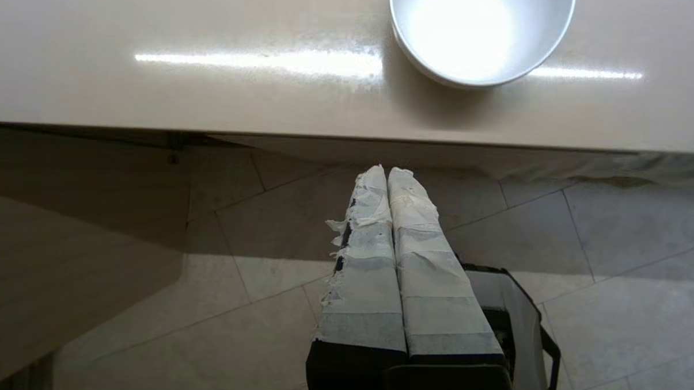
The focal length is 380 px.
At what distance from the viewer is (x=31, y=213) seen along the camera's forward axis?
0.64 meters

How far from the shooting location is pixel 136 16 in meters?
0.30

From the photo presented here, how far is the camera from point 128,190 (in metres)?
0.89

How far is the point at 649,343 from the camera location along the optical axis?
1181mm

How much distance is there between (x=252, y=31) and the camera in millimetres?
301

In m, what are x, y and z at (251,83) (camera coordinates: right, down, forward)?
(-0.075, -0.089, 0.303)

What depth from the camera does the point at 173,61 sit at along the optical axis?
30.4 cm

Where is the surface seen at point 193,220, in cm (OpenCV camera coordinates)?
(-50.2, 8.3, 124.3)

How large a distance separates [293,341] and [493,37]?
1.18 metres

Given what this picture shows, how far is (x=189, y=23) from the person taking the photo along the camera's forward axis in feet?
0.99

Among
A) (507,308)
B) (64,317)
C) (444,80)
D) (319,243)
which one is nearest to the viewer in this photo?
(444,80)

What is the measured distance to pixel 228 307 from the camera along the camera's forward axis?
1.25 metres

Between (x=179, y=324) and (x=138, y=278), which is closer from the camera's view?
(x=138, y=278)

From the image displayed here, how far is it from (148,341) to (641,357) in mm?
1641

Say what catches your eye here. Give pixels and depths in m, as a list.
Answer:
- dish [481, 35]: 0.269 m

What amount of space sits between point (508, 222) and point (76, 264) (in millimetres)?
1151

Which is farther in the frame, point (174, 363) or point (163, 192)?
point (174, 363)

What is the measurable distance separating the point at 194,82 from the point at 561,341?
1.34m
